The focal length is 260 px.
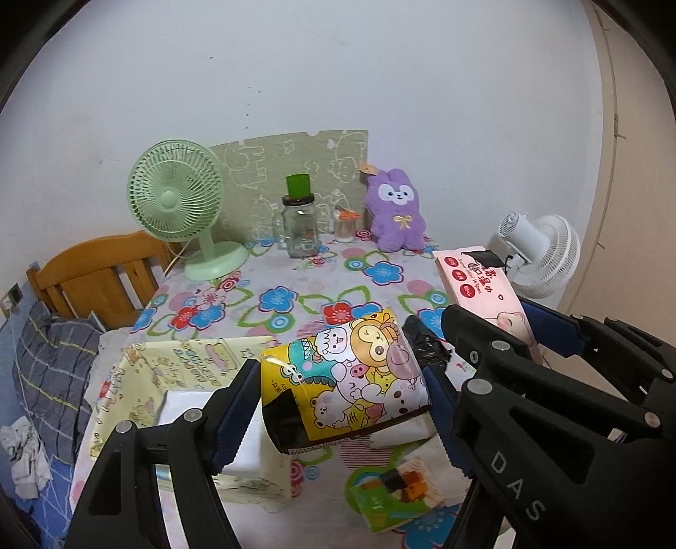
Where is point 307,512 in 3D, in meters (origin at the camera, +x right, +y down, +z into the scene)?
(-0.033, 0.214, 0.188)

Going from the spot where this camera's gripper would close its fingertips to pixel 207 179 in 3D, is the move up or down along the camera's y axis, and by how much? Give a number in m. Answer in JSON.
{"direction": "up", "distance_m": 0.248}

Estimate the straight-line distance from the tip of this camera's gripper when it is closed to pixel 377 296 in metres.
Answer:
0.348

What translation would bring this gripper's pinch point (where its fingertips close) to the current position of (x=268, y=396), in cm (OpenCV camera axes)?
(-3.2, 1.1, -2.3)

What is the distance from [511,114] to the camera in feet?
1.758

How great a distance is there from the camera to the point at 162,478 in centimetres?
13.0

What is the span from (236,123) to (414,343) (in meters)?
0.634

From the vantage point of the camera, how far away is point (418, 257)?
1.920 ft

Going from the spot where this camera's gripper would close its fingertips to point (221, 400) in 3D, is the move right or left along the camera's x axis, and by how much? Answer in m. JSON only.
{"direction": "left", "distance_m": 0.043}

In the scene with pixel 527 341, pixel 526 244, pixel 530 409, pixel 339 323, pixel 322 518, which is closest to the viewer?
pixel 530 409

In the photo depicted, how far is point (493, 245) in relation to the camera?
2.676 feet

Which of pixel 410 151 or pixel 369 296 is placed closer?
pixel 369 296

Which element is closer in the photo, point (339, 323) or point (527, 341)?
point (527, 341)

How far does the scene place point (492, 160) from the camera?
0.633 meters

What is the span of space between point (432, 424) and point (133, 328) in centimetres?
55.8

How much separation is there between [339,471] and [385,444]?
0.190 feet

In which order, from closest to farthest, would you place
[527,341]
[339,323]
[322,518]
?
[527,341], [322,518], [339,323]

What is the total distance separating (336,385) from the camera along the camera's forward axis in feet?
0.356

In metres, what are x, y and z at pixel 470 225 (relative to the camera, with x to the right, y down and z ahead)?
(0.426, -0.229, 0.761)

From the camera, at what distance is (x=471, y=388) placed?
0.057 meters

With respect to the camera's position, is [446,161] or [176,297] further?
[446,161]

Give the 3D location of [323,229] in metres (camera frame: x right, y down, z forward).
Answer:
(-0.049, -0.185, 0.716)

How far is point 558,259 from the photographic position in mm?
541

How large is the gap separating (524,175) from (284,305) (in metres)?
0.879

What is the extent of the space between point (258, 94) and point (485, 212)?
76.2 cm

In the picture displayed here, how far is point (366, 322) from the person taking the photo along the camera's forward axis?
0.117m

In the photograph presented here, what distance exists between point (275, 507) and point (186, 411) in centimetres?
21.0
